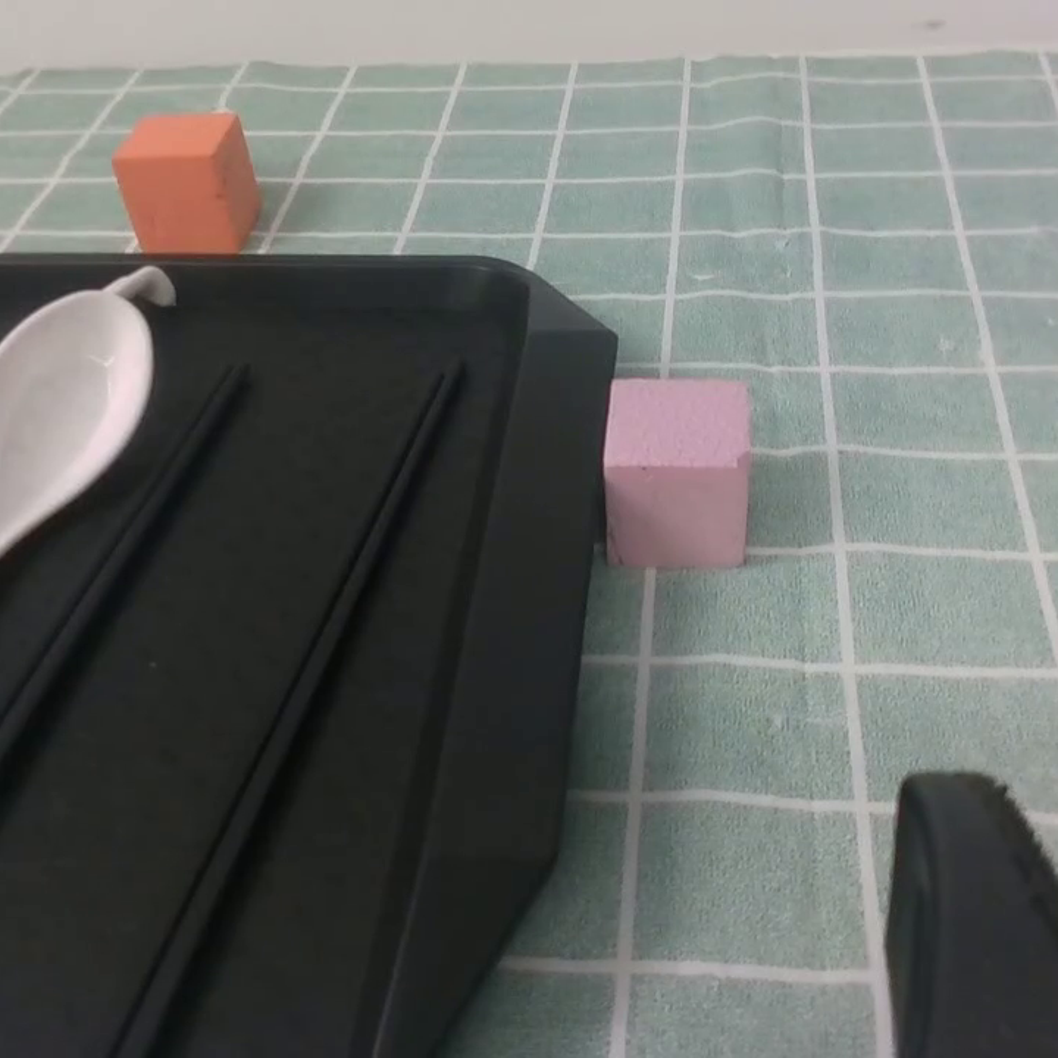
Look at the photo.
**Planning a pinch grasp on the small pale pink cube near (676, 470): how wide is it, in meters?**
0.034 meters.

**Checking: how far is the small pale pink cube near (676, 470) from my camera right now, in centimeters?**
31.3 centimeters.

